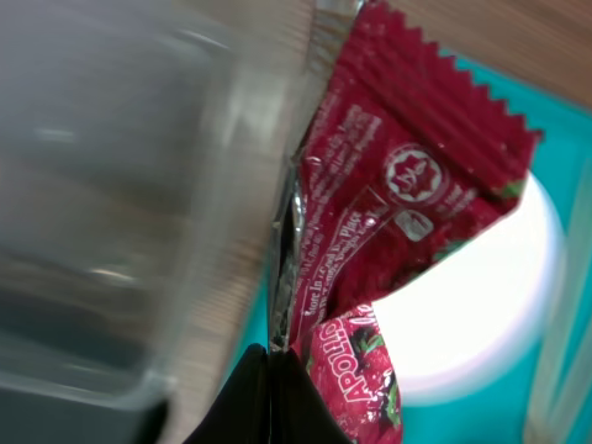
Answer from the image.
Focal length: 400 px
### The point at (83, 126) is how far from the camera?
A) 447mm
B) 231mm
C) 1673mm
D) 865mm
B)

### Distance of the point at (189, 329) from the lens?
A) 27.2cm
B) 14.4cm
A)

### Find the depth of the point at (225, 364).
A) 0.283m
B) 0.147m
A)

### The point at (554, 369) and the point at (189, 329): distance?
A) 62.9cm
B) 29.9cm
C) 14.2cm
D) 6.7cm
B)

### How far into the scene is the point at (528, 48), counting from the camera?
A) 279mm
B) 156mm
A)

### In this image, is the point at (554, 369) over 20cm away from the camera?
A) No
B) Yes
B)

